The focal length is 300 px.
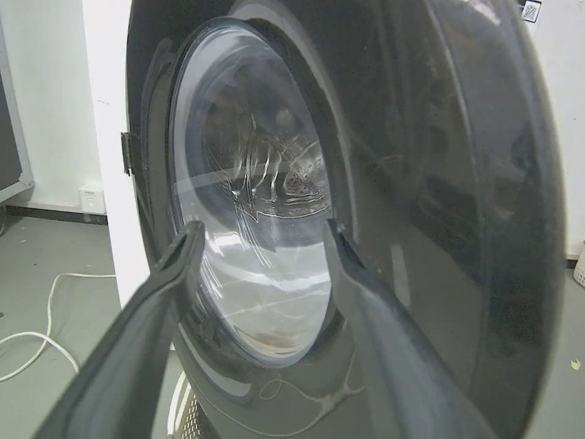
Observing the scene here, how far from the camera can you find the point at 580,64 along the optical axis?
0.906 meters

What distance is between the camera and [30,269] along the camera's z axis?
2.799 ft

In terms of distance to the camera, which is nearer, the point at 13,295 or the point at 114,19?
the point at 114,19

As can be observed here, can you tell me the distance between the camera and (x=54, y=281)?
2.700 ft

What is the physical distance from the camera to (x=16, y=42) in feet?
2.738

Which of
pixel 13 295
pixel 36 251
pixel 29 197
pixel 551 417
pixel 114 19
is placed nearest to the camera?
pixel 114 19

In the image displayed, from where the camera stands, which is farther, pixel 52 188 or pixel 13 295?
pixel 52 188

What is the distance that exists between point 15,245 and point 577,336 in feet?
5.979

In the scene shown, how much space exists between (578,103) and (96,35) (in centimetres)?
133.0

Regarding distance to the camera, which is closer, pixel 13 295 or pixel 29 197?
pixel 13 295

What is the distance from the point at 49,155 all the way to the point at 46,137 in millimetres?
65

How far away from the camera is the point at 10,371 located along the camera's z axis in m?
0.569

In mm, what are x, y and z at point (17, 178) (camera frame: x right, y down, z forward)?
(-986, -147, 977)

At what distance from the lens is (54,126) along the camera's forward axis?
0.960m

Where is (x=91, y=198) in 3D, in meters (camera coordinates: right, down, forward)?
(-0.759, -0.078, 1.066)

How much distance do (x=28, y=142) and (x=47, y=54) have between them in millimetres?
327

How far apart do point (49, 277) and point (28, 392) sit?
1.302 feet

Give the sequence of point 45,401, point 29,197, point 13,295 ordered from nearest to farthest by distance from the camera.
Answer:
point 45,401
point 13,295
point 29,197

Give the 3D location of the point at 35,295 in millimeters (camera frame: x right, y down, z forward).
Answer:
(-715, 213, 768)

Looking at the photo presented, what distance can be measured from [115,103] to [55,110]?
786mm

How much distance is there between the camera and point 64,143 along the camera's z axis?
98.9cm

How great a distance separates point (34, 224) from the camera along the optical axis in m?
1.081

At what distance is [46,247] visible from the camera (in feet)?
3.148
